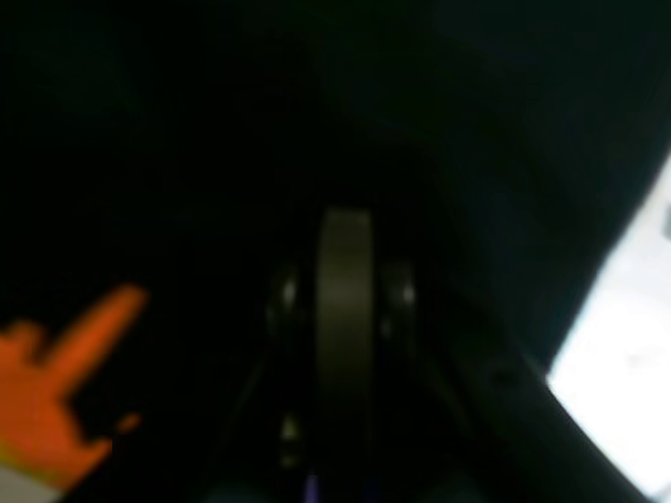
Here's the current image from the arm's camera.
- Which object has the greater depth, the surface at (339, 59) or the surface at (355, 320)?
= surface at (339, 59)
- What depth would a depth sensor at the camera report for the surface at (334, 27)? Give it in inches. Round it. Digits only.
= 5
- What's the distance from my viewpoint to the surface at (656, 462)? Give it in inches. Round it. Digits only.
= 6
